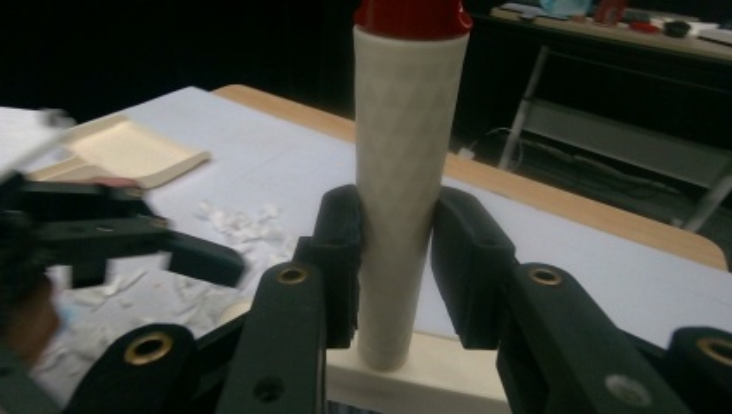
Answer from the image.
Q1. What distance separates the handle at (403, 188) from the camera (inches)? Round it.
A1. 4 in

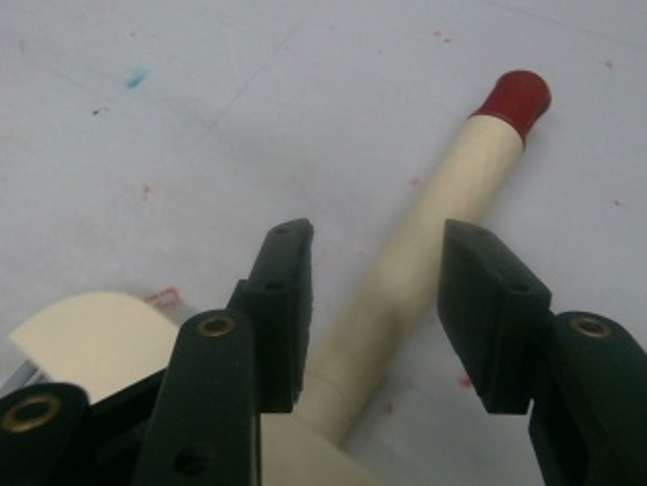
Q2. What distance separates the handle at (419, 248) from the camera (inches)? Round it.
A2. 5 in

